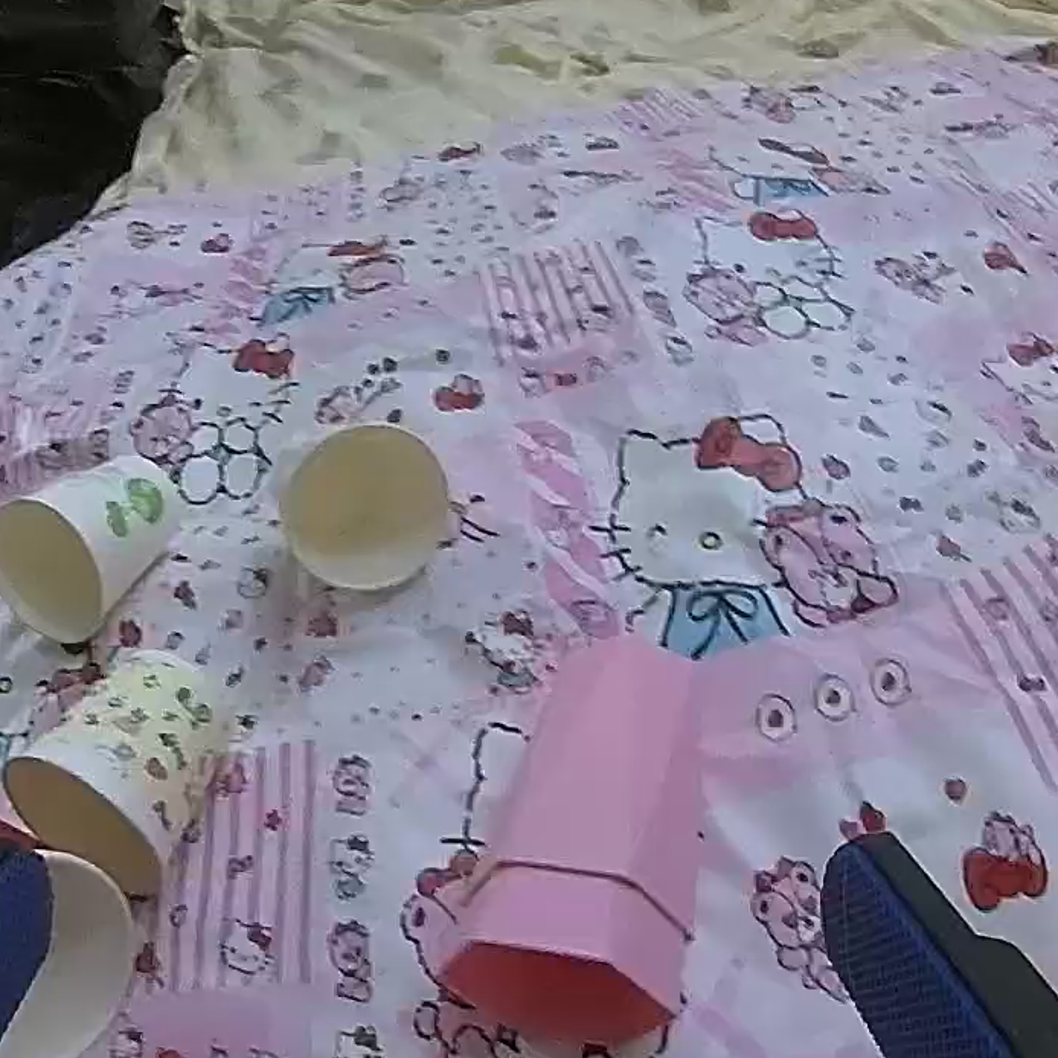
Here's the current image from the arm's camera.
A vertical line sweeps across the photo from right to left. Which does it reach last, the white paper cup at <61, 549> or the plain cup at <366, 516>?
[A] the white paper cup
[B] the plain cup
[A] the white paper cup

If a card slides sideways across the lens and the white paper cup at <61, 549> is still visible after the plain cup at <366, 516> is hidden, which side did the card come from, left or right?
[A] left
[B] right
[B] right

